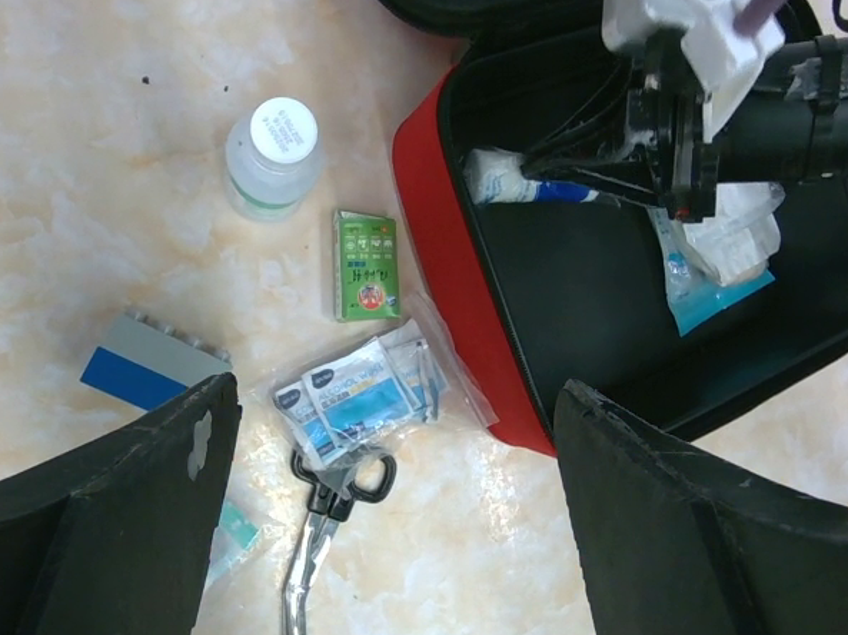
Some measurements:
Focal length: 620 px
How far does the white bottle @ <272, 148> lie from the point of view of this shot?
26.0cm.
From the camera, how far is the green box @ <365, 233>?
35.2cm.
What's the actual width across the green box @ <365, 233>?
3.5cm.
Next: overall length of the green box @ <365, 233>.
5.9cm.
